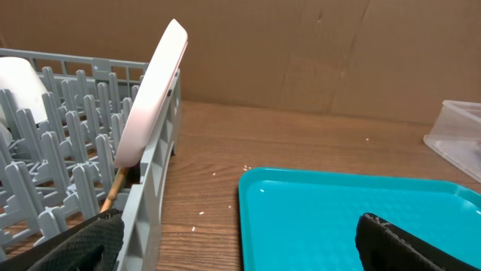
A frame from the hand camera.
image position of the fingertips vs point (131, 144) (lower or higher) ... lower
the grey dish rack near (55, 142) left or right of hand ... left
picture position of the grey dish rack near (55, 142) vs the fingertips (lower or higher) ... higher
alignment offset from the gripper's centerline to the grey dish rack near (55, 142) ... left 203 millimetres, down 51 millimetres
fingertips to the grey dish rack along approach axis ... 163 millimetres
